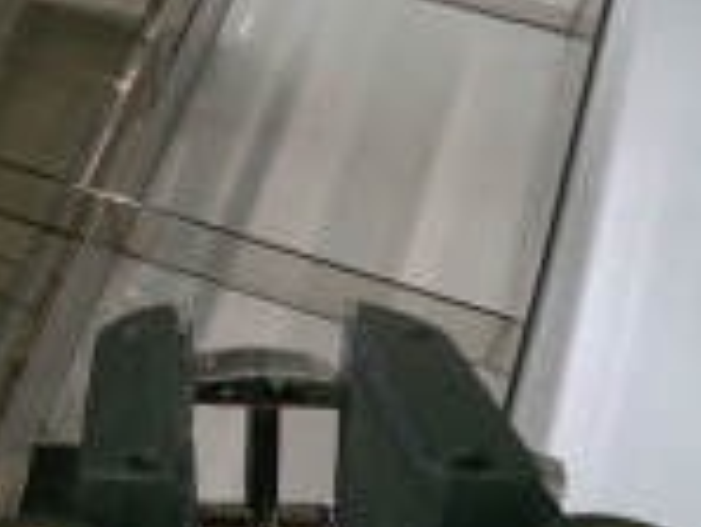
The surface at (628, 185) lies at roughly 8.9 inches from the camera.
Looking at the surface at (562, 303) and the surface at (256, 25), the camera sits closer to the surface at (562, 303).
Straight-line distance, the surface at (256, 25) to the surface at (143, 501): 7.3 inches.
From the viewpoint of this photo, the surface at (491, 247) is 8.6 inches away.
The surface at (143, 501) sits 3.0 inches from the camera.
